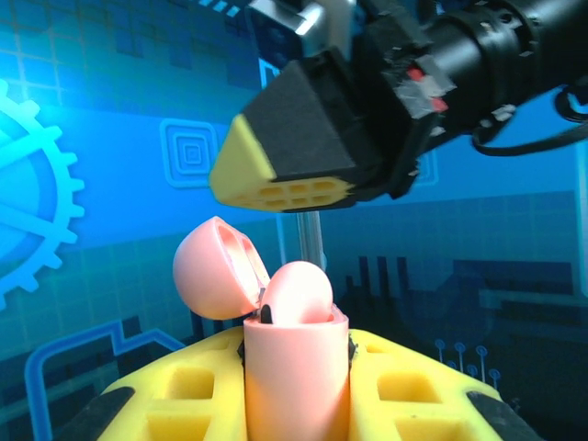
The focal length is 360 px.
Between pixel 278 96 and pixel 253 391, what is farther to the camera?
pixel 278 96

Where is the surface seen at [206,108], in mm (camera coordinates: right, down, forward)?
(-159, -202, 648)

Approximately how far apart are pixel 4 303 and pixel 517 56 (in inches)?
20.88

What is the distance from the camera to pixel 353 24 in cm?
15.3

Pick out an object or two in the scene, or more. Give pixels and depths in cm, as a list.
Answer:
- open salmon charging case (296, 387): 6.2 cm

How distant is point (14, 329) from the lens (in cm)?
41.6

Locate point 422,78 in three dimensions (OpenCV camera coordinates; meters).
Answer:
(0.046, -0.051, 0.127)

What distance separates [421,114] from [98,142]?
50.2 centimetres

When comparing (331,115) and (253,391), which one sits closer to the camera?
(253,391)

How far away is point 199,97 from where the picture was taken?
2.090 feet

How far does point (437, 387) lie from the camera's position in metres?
0.064

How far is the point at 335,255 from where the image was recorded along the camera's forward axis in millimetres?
809

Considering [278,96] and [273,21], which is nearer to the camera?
[278,96]

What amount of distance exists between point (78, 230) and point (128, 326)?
0.155m

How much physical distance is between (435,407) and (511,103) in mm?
157

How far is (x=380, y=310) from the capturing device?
755mm

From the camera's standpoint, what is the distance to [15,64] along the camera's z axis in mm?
431

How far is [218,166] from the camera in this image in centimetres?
16.4
